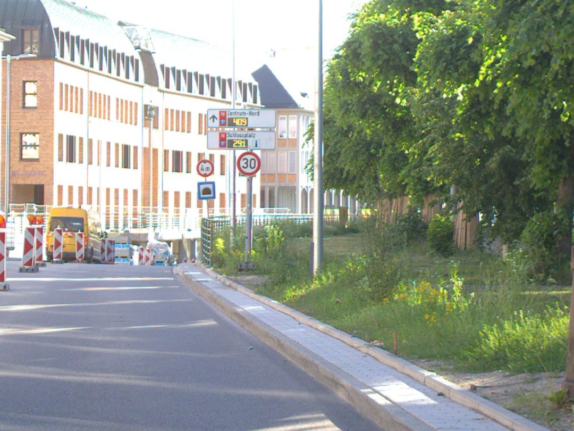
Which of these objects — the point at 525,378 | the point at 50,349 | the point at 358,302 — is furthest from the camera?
the point at 358,302

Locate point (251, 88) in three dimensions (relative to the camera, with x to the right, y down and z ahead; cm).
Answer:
(-111, -388, 5623)

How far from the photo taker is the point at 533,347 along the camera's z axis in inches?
590

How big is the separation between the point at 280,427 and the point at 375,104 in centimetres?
4622

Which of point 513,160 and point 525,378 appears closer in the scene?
point 525,378

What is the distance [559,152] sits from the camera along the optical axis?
38371mm

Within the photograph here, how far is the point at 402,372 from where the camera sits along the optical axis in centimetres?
1558

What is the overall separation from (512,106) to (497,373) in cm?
2379

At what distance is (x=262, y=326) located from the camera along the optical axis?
23.9 m

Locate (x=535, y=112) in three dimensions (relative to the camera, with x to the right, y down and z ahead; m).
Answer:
(5.07, -2.10, 37.37)

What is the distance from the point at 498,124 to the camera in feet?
130

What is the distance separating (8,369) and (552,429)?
7.95 metres

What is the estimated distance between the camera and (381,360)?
16751 mm

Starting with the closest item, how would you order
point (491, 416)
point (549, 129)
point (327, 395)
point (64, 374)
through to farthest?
point (491, 416) → point (327, 395) → point (64, 374) → point (549, 129)

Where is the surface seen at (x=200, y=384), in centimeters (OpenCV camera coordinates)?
(-77, 149, 1607)

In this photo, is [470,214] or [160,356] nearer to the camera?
[160,356]

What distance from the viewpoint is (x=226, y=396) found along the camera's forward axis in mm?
15067

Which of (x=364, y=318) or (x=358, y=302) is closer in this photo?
(x=364, y=318)

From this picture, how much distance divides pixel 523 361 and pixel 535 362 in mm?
144

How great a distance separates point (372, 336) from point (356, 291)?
18.7 ft

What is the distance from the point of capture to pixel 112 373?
1728 cm

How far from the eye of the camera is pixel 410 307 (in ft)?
67.8

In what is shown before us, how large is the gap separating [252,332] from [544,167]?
21943mm
